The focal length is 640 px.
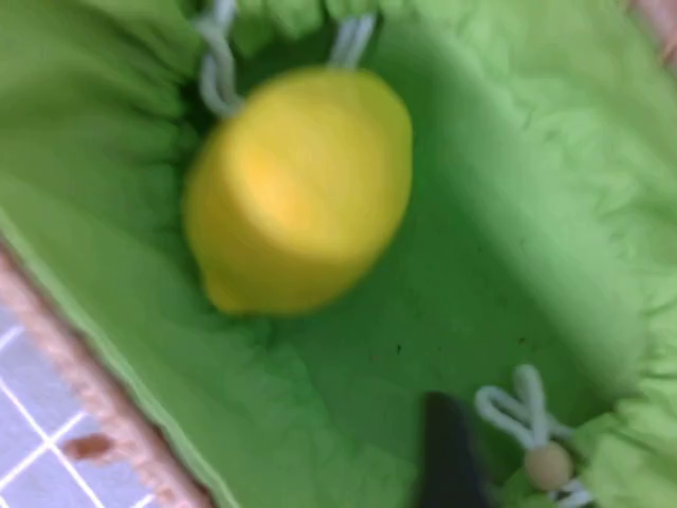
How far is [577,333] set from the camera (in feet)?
0.866

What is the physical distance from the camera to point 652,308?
259 millimetres

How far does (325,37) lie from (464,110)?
0.063 meters

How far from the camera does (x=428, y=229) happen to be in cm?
26.6

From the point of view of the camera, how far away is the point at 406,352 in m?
0.270

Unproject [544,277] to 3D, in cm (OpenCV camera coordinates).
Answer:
(8.5, 0.4, 26.3)

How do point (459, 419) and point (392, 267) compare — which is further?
point (392, 267)

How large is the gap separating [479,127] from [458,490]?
0.656ft

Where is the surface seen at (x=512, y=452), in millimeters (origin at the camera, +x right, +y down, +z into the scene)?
(74, 78, 273)

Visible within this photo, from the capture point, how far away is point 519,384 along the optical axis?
265 mm

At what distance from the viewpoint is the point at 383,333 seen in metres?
0.270

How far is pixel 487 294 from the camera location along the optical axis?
0.266 m

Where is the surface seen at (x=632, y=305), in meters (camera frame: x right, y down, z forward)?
(0.119, 0.015, 0.261)

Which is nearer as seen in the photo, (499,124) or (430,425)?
(430,425)

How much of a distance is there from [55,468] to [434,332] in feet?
0.595

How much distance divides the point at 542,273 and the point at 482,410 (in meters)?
0.061

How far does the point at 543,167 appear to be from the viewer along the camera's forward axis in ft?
0.848

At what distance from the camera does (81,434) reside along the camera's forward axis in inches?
11.45

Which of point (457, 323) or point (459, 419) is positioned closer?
point (459, 419)

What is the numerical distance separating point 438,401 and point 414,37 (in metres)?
0.187

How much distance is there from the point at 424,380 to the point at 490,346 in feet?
0.101
